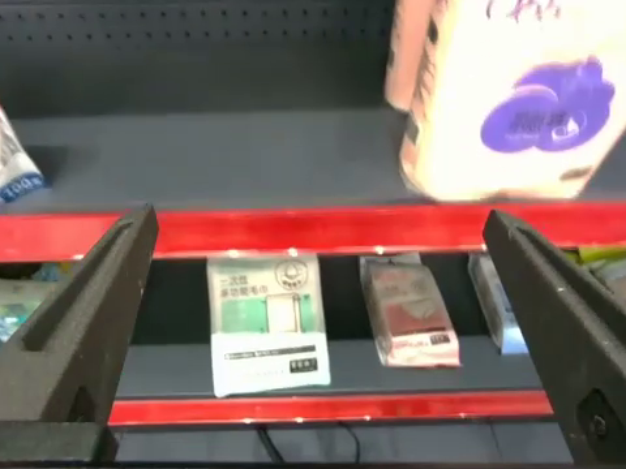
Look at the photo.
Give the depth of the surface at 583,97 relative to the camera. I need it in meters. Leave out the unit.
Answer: 0.276
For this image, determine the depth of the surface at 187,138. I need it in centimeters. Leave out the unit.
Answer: 39.4
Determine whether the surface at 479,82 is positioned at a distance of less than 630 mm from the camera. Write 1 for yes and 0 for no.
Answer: 1
